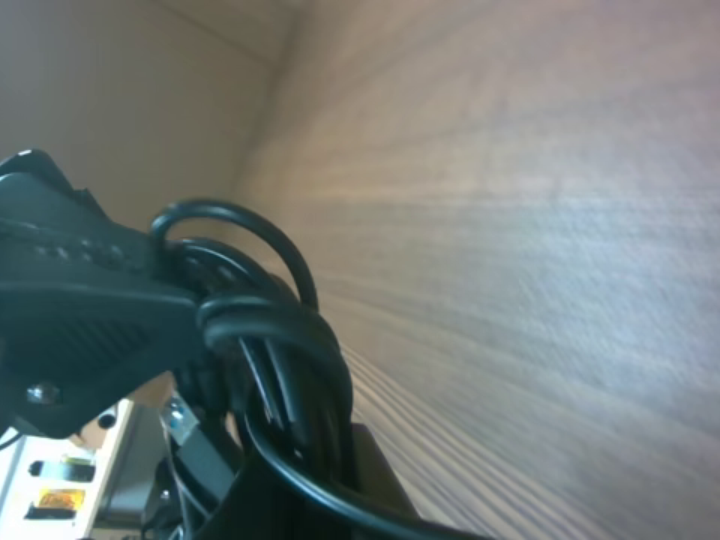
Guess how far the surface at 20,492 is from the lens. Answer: 74.9 inches
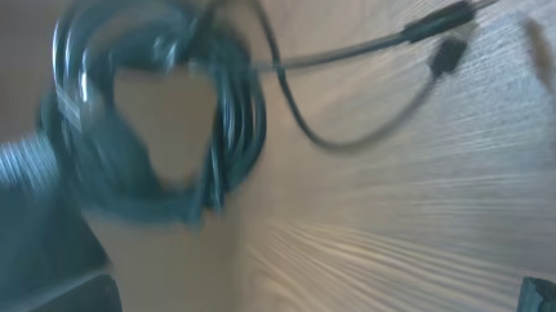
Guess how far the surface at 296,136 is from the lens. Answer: 20.0 inches
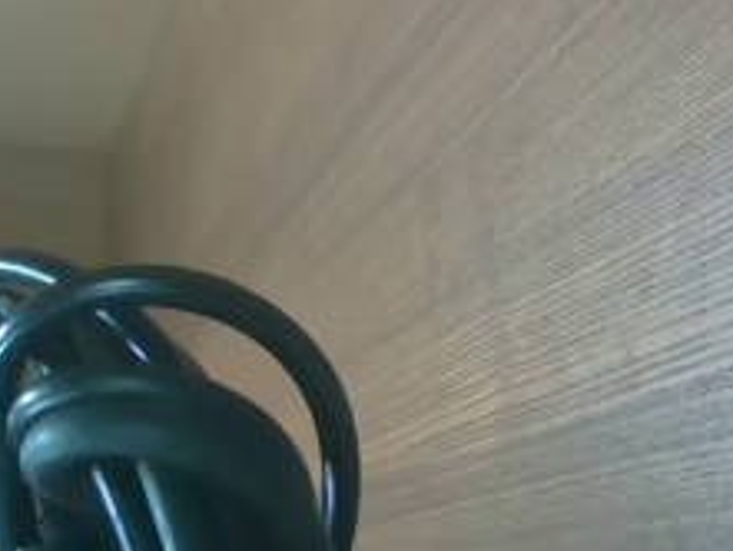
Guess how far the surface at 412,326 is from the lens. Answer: 15.6 inches
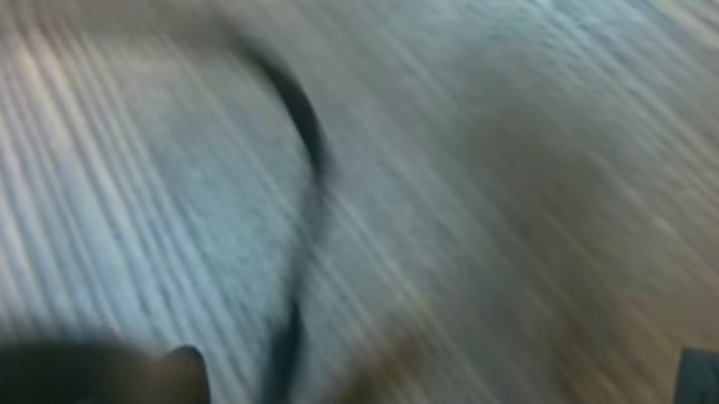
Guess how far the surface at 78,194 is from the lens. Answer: 8.3 inches
